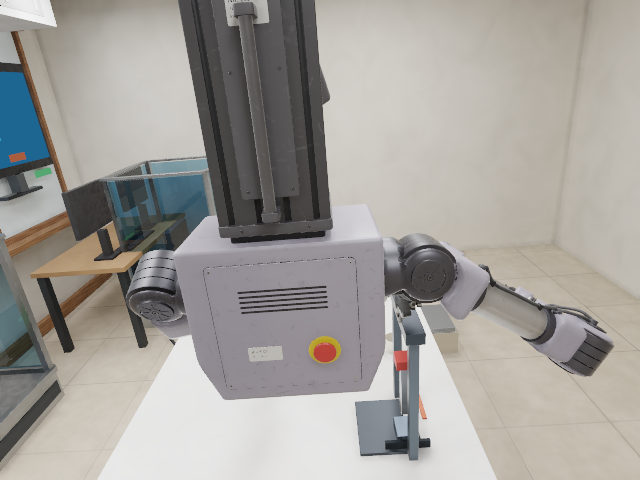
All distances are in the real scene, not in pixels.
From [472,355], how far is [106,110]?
166.11 inches

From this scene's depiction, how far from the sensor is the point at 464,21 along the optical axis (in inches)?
150.57

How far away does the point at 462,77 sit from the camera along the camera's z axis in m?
4.00

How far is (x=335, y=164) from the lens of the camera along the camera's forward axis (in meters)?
4.33

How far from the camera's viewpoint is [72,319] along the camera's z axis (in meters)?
3.89

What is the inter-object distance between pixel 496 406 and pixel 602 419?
0.57 m

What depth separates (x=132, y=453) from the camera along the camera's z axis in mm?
1302

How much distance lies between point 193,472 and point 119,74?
13.272 ft

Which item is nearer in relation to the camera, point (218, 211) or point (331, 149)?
point (218, 211)

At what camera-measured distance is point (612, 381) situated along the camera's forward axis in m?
2.56

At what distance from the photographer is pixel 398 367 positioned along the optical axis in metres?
1.14

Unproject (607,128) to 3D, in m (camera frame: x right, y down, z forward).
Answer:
(2.655, -1.030, 3.637)

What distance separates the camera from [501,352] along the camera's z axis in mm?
2914

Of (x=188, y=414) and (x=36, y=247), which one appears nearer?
(x=188, y=414)

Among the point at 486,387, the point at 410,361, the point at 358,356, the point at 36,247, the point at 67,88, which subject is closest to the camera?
the point at 358,356

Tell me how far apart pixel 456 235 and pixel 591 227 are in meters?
1.31

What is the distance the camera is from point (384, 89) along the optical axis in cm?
405.0

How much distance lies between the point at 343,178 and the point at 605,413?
3031 millimetres

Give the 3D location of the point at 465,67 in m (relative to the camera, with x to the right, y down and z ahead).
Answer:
(1.467, -1.739, 3.971)

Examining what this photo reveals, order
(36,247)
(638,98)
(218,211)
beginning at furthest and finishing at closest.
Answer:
(36,247) → (638,98) → (218,211)

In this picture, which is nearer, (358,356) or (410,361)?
(358,356)

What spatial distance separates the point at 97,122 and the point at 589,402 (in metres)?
4.93

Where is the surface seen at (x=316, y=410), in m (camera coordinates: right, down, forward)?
(-0.013, 0.611, 1.412)
